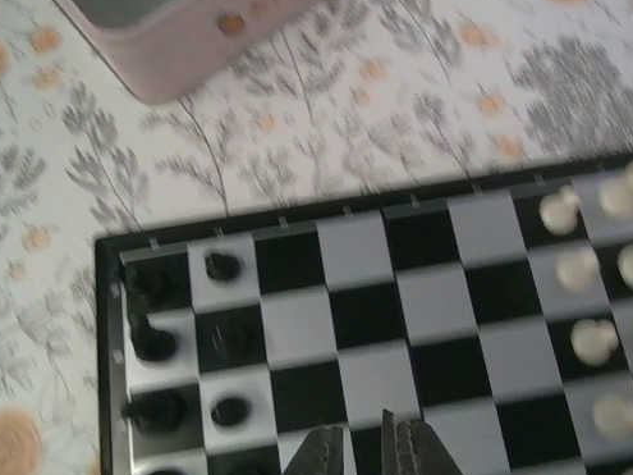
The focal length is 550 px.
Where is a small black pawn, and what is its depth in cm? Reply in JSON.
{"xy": [154, 341], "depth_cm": 24.7}
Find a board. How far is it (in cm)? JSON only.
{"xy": [402, 309], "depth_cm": 25.5}
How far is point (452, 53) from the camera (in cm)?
31.5
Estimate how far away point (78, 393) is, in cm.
26.2
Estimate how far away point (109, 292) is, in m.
0.260
